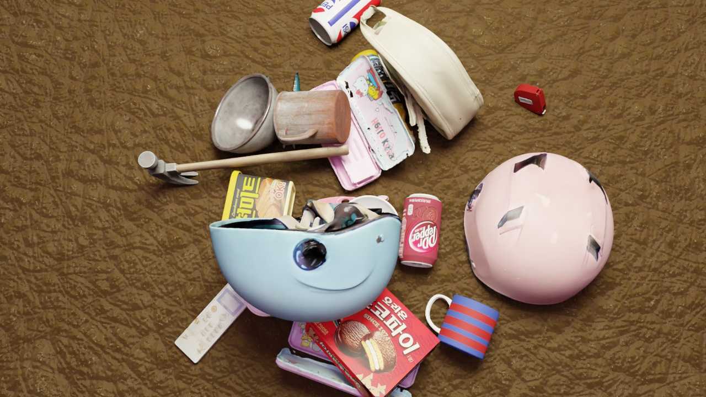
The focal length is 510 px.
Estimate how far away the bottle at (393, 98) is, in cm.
89.8
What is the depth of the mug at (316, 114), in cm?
82.0
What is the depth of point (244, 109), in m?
0.840
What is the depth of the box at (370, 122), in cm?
88.4
